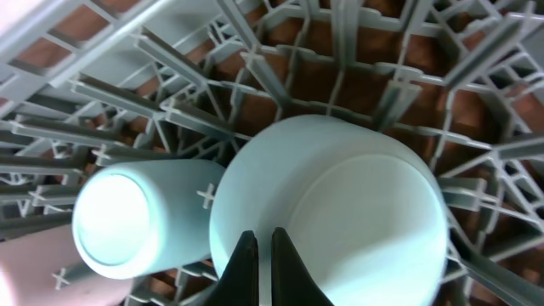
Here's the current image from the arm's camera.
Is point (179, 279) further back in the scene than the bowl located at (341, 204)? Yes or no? Yes
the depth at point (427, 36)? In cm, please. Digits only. 20.0
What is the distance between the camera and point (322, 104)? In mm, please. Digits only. 201
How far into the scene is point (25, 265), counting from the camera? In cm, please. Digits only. 15.8
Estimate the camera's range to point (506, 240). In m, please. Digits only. 0.171
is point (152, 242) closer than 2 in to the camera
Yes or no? No
